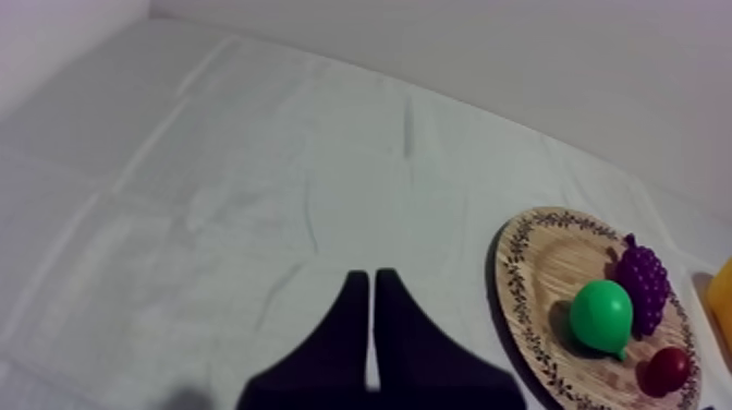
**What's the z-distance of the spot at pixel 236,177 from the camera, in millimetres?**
I'd say 411 mm.

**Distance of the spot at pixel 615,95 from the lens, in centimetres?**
Its depth is about 60.9 cm.

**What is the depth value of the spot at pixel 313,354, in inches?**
Around 3.2 in.

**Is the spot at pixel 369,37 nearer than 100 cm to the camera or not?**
Yep.

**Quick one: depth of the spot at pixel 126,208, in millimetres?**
About 347 mm.

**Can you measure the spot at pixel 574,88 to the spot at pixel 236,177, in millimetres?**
It comes to 547 mm.

